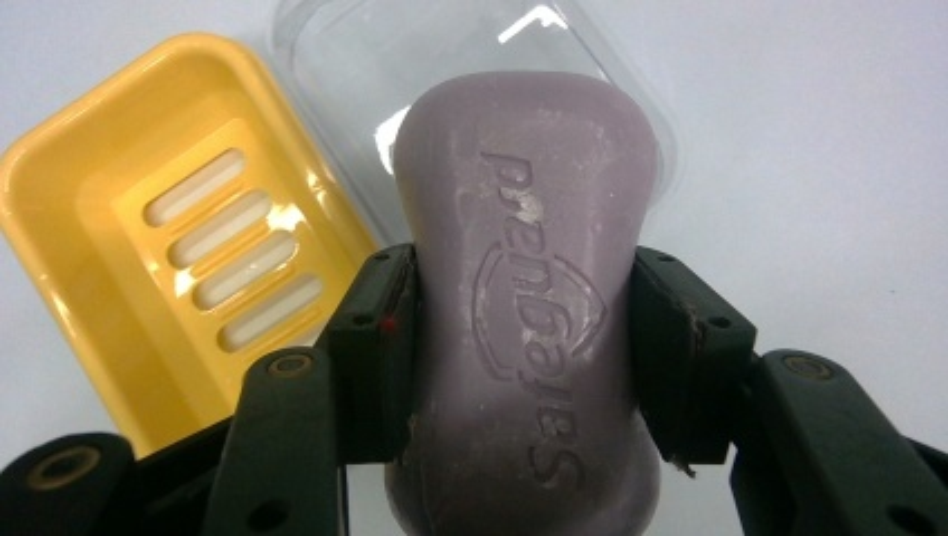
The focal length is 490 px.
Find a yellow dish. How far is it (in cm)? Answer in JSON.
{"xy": [124, 211], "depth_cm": 16.9}
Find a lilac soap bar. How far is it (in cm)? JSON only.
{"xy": [526, 302], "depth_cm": 7.6}
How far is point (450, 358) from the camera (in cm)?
7.7
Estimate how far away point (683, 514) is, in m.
0.170
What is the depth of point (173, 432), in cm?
15.6
